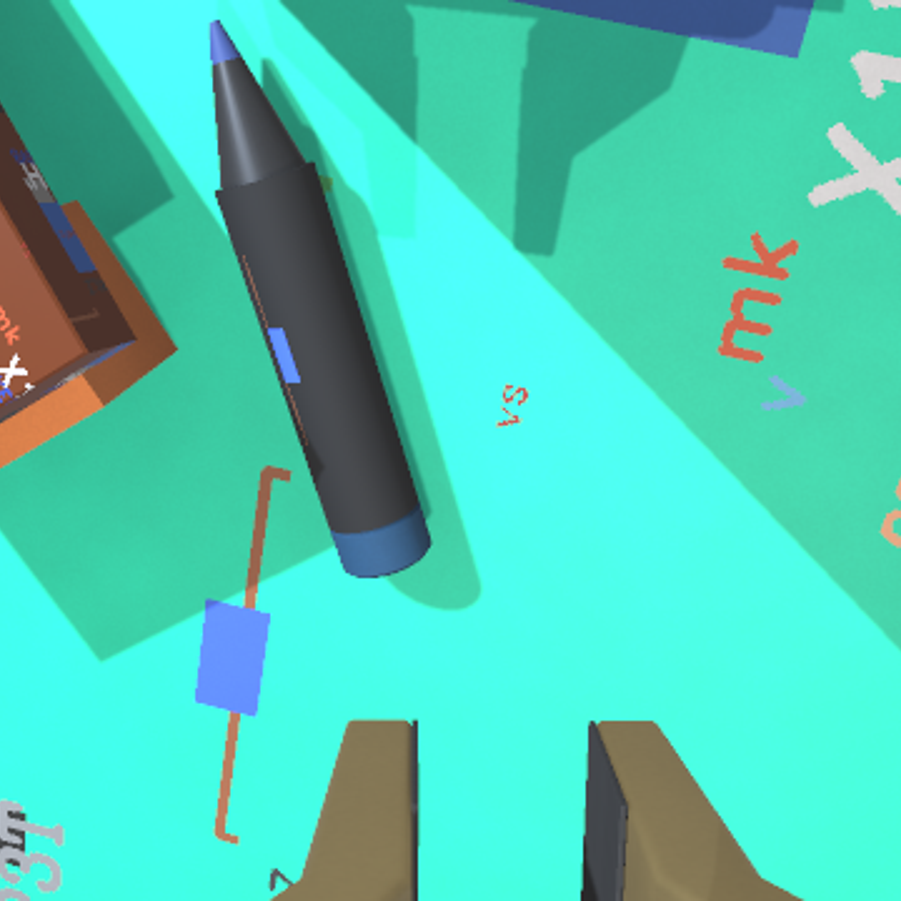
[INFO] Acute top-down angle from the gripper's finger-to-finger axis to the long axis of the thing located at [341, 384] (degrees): 73°
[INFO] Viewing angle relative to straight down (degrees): 23°
